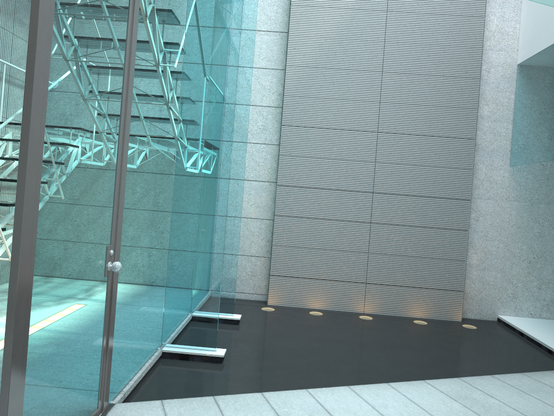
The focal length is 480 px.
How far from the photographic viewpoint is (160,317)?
3.20m

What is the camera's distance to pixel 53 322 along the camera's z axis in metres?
1.73

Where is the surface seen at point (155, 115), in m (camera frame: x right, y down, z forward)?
(-0.70, -0.43, 2.75)

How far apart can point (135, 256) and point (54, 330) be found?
853 mm

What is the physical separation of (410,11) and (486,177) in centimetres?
190

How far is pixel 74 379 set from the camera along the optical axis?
1.95 m

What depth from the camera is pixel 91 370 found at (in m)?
2.12

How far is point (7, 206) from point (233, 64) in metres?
1.76

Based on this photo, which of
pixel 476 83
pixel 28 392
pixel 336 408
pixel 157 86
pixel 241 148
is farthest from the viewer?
pixel 476 83

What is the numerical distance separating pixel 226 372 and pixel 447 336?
7.33 feet

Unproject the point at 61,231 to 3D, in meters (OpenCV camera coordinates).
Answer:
(-0.78, 0.14, 1.75)

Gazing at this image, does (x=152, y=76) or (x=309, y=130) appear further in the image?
(x=309, y=130)

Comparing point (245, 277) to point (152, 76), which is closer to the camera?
point (152, 76)

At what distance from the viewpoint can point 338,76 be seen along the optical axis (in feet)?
16.2

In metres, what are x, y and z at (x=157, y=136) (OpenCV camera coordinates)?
(-0.70, -0.32, 2.82)

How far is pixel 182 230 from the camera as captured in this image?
3.27 meters

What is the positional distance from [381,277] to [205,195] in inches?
95.3

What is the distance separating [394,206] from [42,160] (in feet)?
12.8

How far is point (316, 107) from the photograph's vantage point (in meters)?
4.94

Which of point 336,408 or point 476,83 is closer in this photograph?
point 336,408

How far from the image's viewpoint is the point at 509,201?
5.05 meters

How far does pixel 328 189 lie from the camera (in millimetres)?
4945

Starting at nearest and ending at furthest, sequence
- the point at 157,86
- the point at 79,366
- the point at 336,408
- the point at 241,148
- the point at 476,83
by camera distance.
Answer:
the point at 79,366, the point at 336,408, the point at 157,86, the point at 241,148, the point at 476,83
